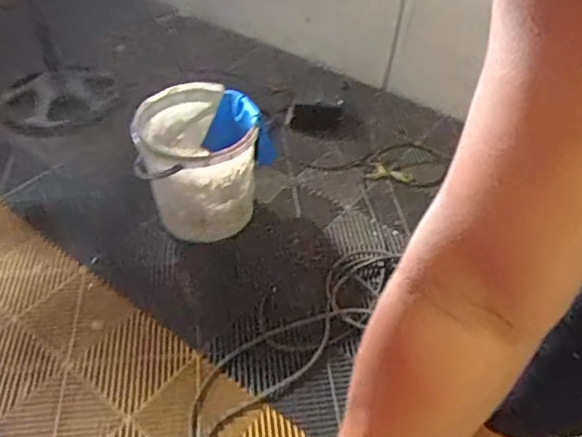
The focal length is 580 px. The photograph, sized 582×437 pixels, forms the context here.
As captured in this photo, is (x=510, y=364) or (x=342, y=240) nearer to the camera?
(x=510, y=364)

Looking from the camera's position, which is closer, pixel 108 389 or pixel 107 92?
pixel 108 389

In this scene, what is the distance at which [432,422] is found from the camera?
377mm

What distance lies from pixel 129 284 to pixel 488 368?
120.4 cm

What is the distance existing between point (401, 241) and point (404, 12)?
26.54 inches

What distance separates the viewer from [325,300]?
1372 millimetres

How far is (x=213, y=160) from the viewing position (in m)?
1.309

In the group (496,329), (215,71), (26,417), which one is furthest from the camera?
(215,71)

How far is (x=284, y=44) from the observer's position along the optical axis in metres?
2.204

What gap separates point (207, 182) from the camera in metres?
1.355

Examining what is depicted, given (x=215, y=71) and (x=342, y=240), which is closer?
(x=342, y=240)

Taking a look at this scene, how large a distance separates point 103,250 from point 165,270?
44.1cm

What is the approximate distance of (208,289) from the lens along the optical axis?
1.430 metres

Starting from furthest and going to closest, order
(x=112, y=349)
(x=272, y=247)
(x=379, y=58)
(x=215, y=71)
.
(x=215, y=71), (x=379, y=58), (x=272, y=247), (x=112, y=349)

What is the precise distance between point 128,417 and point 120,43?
1.177m

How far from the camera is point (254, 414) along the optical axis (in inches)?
46.48

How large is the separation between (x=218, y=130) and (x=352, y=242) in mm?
452

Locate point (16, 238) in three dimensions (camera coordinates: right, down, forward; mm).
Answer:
(-730, 54, 1528)

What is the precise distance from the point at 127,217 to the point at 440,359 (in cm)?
158.2

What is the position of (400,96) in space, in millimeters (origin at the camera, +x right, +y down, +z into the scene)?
(376, -419, 1973)

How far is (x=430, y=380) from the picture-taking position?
361 millimetres

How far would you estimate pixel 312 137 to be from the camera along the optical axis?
1.799 metres

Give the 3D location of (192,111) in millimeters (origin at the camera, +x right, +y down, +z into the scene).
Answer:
(-257, -278, 1493)
